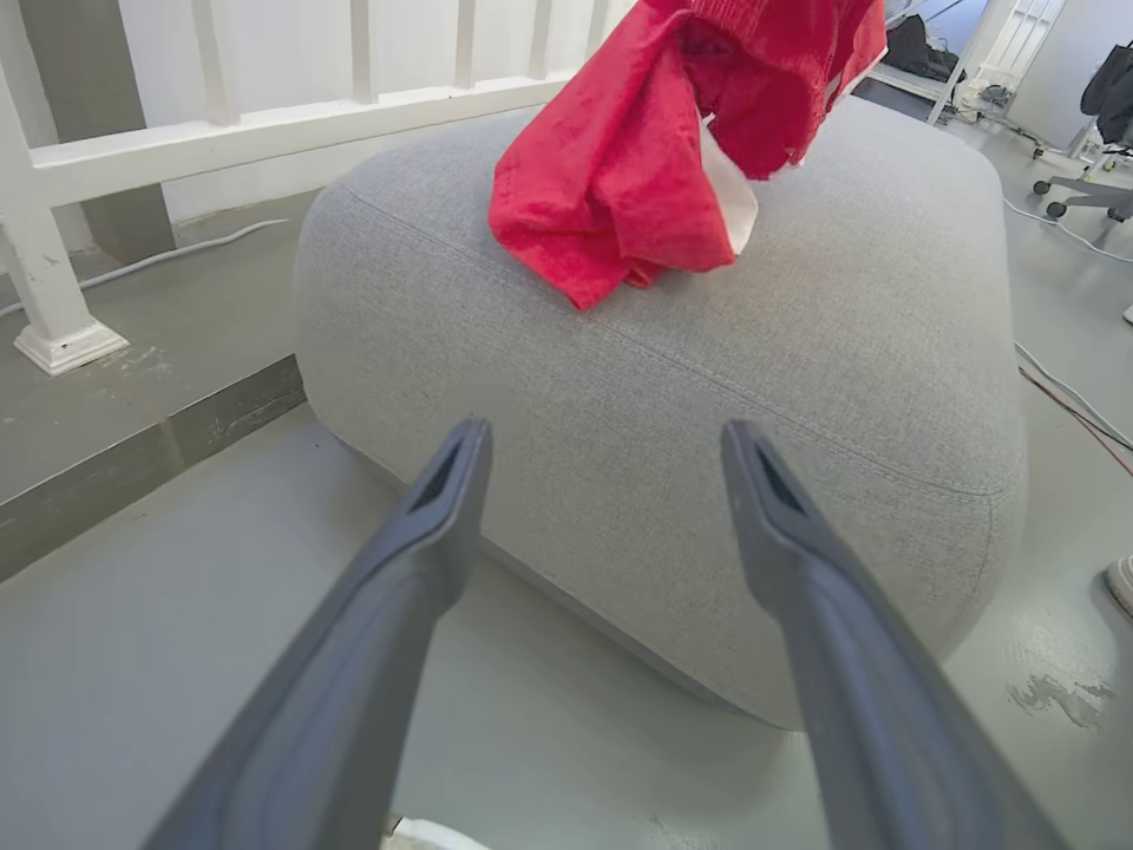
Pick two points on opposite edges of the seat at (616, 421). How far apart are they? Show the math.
Physical size ~ 51.8 cm
Opposite edges: (332, 432), (1020, 407)
Size in pixels = sqrt((1020 - 332)**2 + (432 - 407)**2) = 688 px
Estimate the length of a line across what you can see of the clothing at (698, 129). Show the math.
Physical size ~ 13.5 cm
Opposite edges: (600, 48), (760, 180)
Size in pixels = sqrt((760 - 600)**2 + (180 - 48)**2) = 207 px
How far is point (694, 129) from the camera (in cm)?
32.7
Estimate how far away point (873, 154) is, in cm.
65.0
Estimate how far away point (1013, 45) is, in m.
3.692
